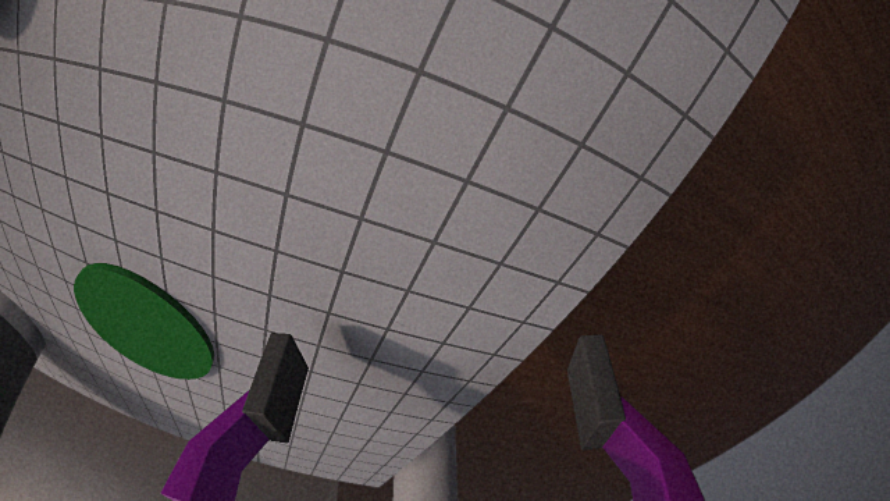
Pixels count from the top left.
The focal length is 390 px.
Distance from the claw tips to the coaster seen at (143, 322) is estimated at 14.4 centimetres.
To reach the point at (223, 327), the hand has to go left.
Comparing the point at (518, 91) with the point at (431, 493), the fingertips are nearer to the point at (518, 91).
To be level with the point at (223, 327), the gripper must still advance 1.5 centimetres.
